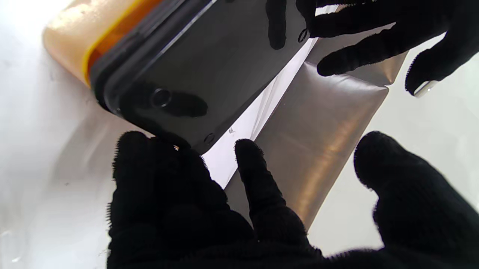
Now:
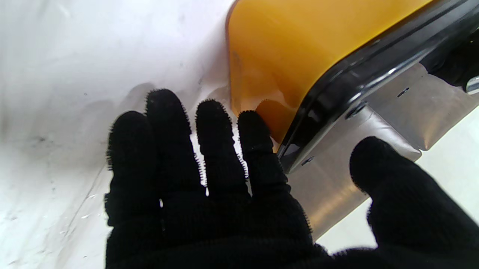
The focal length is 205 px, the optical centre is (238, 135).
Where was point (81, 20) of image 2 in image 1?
out of view
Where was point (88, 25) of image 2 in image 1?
out of view
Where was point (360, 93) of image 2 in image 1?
moved
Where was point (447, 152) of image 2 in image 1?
hidden
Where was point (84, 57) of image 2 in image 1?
out of view
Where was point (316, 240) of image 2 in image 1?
[316, 214]
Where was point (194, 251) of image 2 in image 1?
on the gripper
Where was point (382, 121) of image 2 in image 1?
[339, 74]
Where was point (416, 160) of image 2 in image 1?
[386, 97]
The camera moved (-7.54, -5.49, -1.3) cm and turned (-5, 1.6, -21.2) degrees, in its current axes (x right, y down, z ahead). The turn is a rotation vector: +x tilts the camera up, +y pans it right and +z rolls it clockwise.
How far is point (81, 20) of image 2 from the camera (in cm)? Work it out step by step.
Same point in image 1: out of view, so can't triangulate
Depth by eye: about 7.2 cm
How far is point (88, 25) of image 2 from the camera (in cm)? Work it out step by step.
Same point in image 1: out of view, so can't triangulate
Depth by eye: about 7.5 cm
